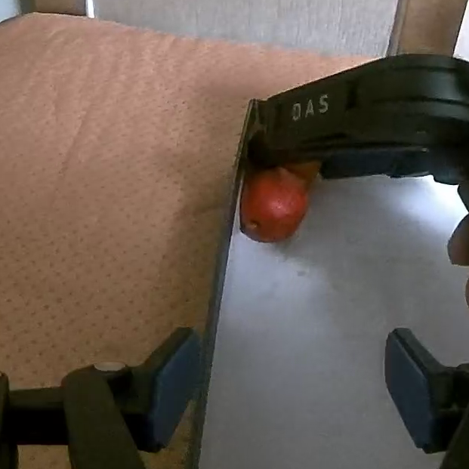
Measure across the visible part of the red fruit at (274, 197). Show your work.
True size ≈ 3.4 cm
Edge pixels: (274, 168), (274, 242)
Size in pixels = 242 − 168 = 74 px
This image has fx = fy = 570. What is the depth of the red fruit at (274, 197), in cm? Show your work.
Depth = focal length × true size ÷ size in pixels = 570 × 3.4 ÷ 74 = 26.2 cm
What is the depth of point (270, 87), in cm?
37.8
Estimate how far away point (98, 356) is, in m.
0.22
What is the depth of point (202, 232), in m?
0.28
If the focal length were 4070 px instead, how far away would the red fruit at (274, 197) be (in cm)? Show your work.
Depth = focal length × true size ÷ size in pixels = 4070 × 3.4 ÷ 74 = 187.0 cm
